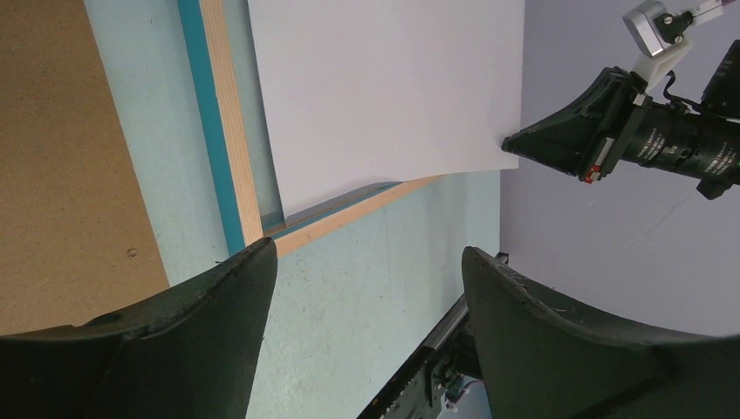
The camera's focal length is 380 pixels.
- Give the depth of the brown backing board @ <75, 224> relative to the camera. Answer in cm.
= 17.6
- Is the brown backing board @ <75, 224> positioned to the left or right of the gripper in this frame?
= left
